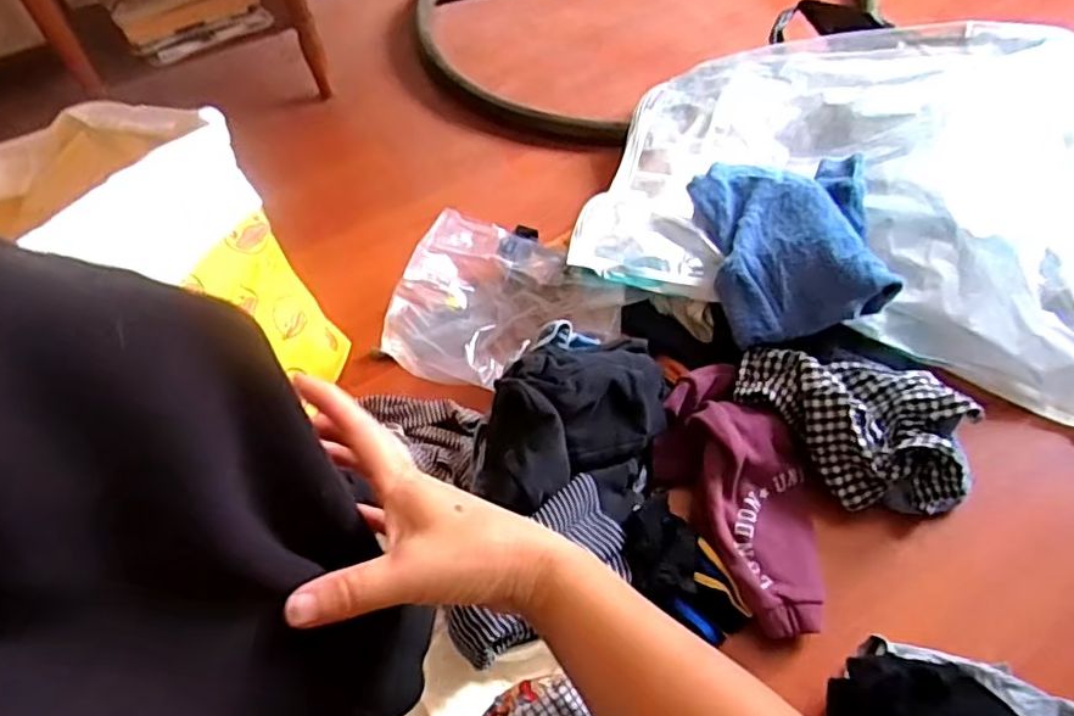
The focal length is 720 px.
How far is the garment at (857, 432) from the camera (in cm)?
90.4
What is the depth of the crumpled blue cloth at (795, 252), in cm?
100.2
